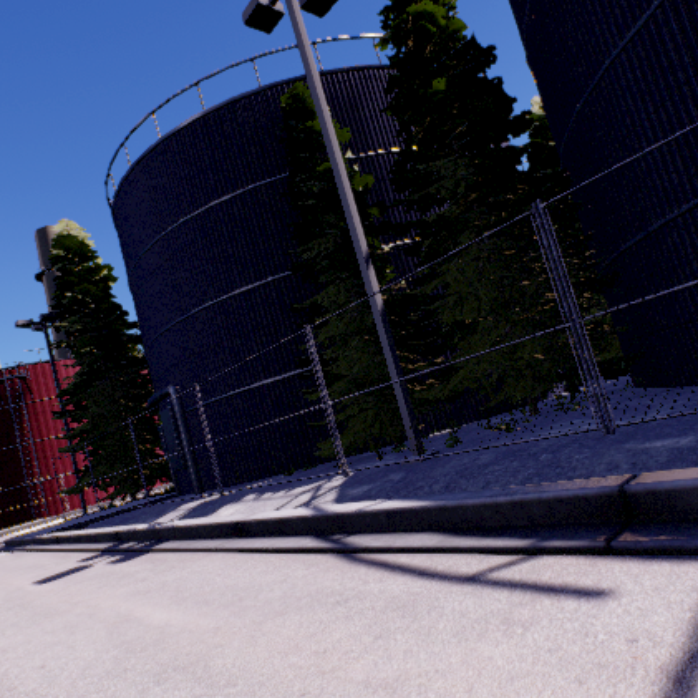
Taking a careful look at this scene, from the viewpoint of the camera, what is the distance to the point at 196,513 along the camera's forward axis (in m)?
13.3

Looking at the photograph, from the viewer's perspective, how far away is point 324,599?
3.62 meters

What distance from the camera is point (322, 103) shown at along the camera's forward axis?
10629mm

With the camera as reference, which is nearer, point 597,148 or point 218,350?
point 597,148

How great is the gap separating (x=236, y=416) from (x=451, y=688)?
15.9 m

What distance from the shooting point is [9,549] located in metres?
17.4

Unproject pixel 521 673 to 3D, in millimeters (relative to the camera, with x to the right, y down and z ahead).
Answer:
(681, 1288, 2044)

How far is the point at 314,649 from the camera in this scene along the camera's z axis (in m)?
2.83

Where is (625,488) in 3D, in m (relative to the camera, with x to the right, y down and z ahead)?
(1.75, 0.88, 3.30)

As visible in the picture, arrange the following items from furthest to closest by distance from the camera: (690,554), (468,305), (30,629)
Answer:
(468,305) → (30,629) → (690,554)

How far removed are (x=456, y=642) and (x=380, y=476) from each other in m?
6.60

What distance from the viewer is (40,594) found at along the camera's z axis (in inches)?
279

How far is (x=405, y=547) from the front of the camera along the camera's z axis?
4189mm

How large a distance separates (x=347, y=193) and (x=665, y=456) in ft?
24.4

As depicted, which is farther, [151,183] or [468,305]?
[151,183]

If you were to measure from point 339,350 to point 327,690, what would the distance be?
11370 millimetres

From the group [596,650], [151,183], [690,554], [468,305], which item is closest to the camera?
[596,650]

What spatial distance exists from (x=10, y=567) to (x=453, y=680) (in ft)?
42.8

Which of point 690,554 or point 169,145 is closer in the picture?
point 690,554

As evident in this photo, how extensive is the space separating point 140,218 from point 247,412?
871 centimetres

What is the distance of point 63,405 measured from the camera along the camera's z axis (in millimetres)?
25571

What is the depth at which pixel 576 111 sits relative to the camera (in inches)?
446

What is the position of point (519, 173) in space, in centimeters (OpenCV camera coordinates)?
(408, -419, 1285)
